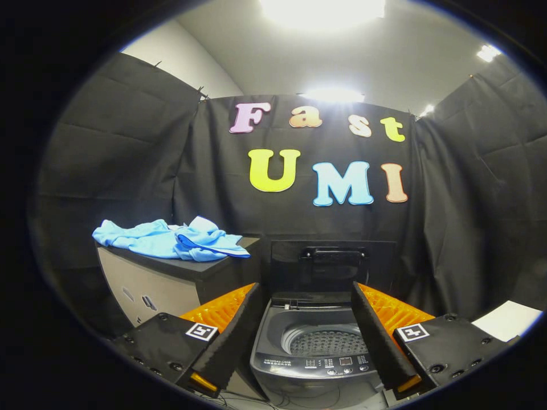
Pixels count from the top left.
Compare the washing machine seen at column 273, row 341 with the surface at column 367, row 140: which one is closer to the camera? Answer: washing machine seen at column 273, row 341
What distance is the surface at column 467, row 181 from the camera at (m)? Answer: 0.565
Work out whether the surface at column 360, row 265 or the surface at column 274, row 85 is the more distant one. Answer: surface at column 274, row 85
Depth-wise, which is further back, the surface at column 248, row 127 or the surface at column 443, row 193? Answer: surface at column 248, row 127
